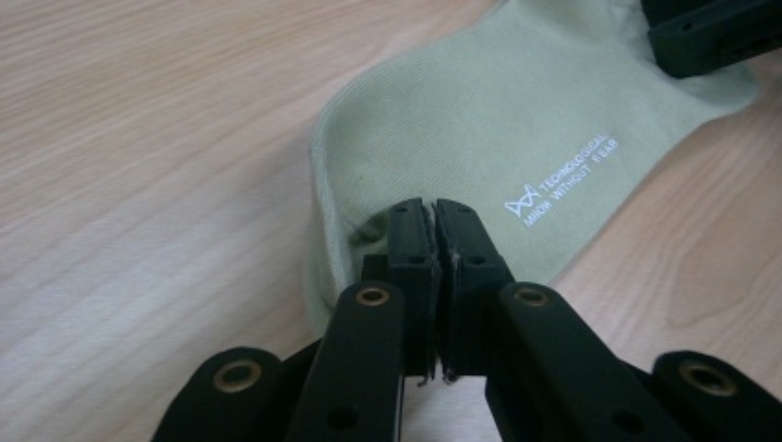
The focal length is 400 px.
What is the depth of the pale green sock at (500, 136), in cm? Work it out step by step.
Real size ~ 7.5 cm
Edge pixels: (451, 38), (564, 264)
Size in pixels = sqrt((564 - 451)**2 + (264 - 38)**2) = 253 px
Distance from the camera = focal length * real size / size in pixels = 400 * 7.5 / 253 = 11.9 cm
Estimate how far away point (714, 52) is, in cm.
12.7
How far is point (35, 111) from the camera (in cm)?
10.9
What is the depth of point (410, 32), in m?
0.143
